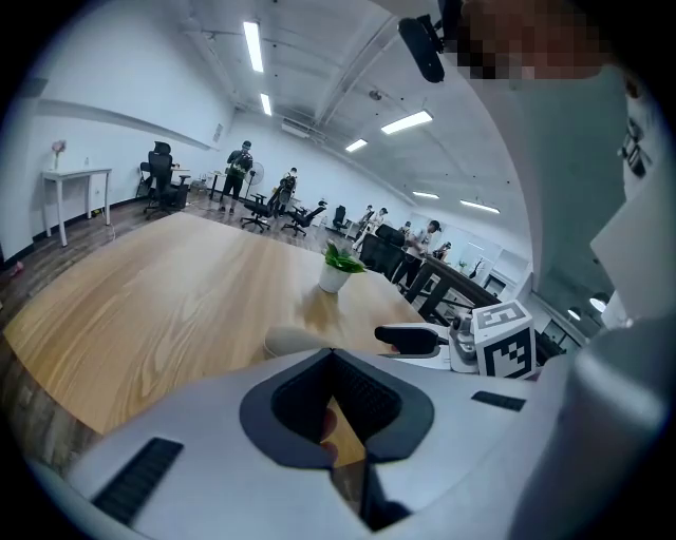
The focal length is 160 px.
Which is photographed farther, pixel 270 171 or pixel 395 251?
pixel 270 171

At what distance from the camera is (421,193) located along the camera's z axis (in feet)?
17.051

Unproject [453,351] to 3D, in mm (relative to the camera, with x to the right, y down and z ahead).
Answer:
(132, 93, 144)

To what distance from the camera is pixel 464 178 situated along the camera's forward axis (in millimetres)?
3614

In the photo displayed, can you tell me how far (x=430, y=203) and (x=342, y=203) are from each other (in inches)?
135.63

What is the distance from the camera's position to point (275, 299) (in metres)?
0.395

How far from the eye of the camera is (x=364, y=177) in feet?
17.943

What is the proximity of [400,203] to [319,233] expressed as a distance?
379.6 cm

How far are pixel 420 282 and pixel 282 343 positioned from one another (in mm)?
901

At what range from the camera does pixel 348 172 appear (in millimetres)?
5246

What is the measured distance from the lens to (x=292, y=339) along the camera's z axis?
251 mm

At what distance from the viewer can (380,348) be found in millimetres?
395

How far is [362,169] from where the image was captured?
5139 millimetres

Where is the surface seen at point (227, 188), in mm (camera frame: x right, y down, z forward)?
(-2597, -1960, 3127)

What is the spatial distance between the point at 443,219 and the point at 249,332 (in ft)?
21.250

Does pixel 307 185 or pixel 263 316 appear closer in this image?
pixel 263 316

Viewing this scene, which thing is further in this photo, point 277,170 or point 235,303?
point 277,170
